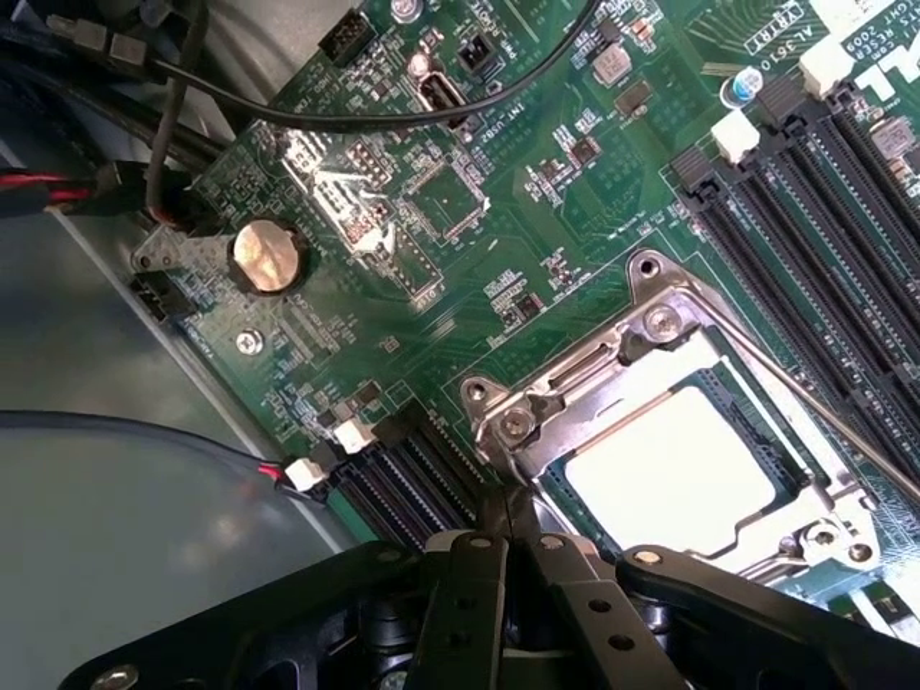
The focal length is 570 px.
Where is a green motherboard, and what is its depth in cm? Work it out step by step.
Position in the image: (515, 212)
Edge pixels: (153, 233), (884, 233)
Span in pixels = 884 - 153 = 731 px
True span ≈ 19.1 cm
Depth = focal length × true span / span in pixels = 570 × 19.1 / 731 = 14.9 cm
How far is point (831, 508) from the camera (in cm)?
14.0
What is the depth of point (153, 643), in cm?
7.8
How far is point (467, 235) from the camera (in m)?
0.148
